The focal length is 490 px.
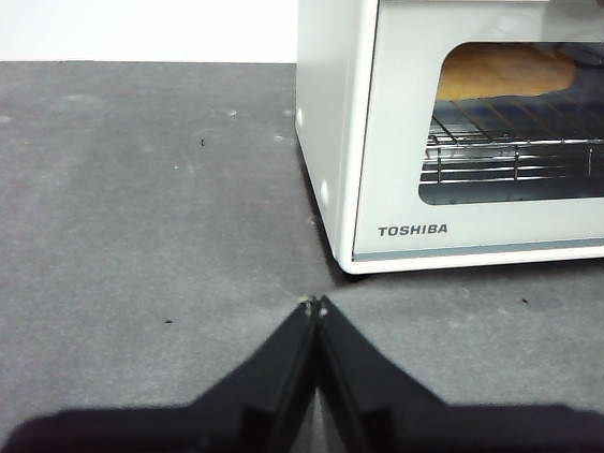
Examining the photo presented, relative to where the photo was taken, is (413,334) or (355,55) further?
(413,334)

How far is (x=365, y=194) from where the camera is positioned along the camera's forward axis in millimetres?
257

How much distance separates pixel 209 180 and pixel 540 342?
277mm

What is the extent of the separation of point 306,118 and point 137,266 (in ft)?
0.529

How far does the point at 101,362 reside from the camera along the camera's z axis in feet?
0.849

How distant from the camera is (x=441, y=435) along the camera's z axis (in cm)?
5.3

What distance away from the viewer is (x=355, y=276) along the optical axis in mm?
319

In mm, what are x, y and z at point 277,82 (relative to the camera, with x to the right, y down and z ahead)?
(-33, -191, 641)

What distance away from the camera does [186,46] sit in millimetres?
689

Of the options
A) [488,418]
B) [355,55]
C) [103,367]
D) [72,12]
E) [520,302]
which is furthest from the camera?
[72,12]

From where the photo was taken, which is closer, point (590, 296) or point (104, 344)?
point (104, 344)

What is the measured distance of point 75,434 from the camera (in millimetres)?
55

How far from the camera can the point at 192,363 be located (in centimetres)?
26.0

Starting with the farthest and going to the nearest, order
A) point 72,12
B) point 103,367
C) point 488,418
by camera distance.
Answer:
point 72,12 → point 103,367 → point 488,418

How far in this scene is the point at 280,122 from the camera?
0.526m

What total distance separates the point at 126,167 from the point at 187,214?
0.098 m

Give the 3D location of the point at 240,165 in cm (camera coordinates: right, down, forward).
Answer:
(-5.6, -5.5, 44.3)

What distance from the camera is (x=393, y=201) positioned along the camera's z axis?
261 millimetres

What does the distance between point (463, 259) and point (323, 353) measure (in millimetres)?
208

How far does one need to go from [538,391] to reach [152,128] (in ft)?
1.365

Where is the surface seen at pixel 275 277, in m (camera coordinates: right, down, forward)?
(-0.017, 0.033, 0.317)

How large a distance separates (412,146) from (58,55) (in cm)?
61.8

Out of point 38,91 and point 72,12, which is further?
point 72,12
